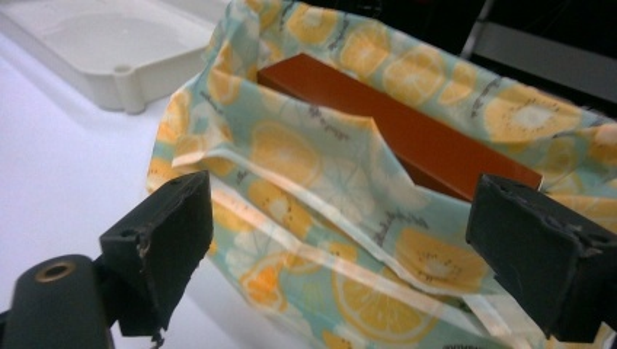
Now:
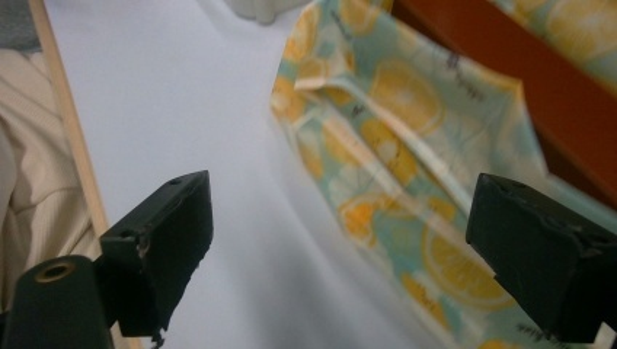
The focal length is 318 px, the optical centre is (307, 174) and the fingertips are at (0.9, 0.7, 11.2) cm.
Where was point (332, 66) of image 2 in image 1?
[209, 139]
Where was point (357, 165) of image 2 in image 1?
[251, 229]
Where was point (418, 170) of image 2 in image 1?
[312, 220]
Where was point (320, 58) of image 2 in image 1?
[196, 134]
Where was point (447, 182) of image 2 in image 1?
[342, 224]
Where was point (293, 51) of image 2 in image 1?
[167, 133]
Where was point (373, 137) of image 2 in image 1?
[262, 198]
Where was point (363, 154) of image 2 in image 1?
[255, 217]
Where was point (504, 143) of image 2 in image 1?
[376, 171]
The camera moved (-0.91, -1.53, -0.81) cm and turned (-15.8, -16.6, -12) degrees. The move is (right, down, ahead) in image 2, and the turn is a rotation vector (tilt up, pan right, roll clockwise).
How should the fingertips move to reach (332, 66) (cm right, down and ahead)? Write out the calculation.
Same point in image 1: (209, 139)
Lens distortion: small
Without the rotation = (209, 139) rotated by (15.8, 16.6, 12) degrees = (319, 38)
Disparity in y = 38 - 66 = -28 px
Pixels from centre = 38 - 174 = -136 px
Depth = (focal length · move down - pixels from centre · move ahead) / disparity = (318 · (-1.53) - (-136) · (-0.81)) / (-28) = (-486.54 - 110.16) / (-28) = -596.7 / (-28) = 21.3 cm
Right of the camera = (x - centre x) · depth / focal length = (332 - 307) · 21.3 / 318 = 1.7 cm
Down from the camera = (y - centre y) · depth / focal length = (66 - 174) · 21.3 / 318 = -7.2 cm
Offset = (right, down, depth) - fingertips = (1.7, -7.2, 21.3) - (0.9, 0.7, 11.2) = (0.8, -7.9, 10.1) cm
Between the fingers? no
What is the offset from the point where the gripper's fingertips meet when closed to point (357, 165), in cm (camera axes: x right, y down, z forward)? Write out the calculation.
Same point in image 1: (251, 229)
Lens distortion: small
Without the rotation = (251, 229) rotated by (15.8, 16.6, 12) degrees = (343, 138)
Disparity in y = 138 - 165 = -27 px
Pixels from centre = 138 - 174 = -36 px
Depth = (focal length · move down - pixels from centre · move ahead) / disparity = (318 · (-1.53) - (-36) · (-0.81)) / (-27) = (-486.54 - 29.16) / (-27) = -515.7 / (-27) = 19.1 cm
Right of the camera = (x - centre x) · depth / focal length = (357 - 307) · 19.1 / 318 = 3.0 cm
Down from the camera = (y - centre y) · depth / focal length = (165 - 174) · 19.1 / 318 = -0.5 cm
Offset = (right, down, depth) - fingertips = (3.0, -0.5, 19.1) - (0.9, 0.7, 11.2) = (2.1, -1.2, 7.9) cm
Between the fingers? no
